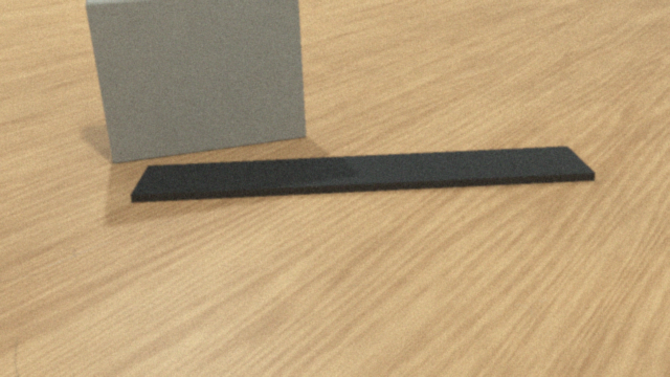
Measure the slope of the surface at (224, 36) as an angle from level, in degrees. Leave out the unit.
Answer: 90
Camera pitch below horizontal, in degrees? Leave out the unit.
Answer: 23
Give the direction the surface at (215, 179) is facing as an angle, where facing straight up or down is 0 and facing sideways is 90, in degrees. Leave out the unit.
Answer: 0
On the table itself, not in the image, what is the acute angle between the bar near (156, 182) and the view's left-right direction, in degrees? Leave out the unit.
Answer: 2
